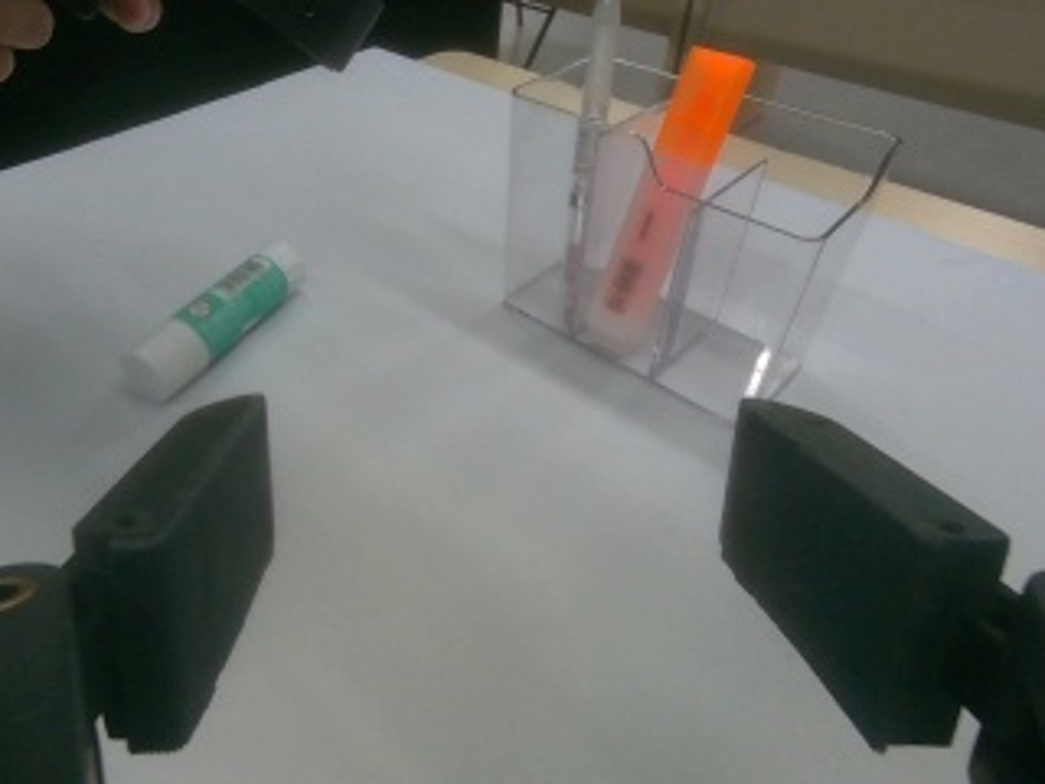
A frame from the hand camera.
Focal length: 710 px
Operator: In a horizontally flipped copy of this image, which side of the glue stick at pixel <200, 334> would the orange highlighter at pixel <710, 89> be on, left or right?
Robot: Left
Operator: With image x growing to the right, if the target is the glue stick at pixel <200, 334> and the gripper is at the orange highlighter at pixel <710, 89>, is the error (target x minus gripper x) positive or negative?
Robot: Negative
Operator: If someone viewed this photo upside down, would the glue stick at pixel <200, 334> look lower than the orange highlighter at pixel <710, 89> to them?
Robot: No
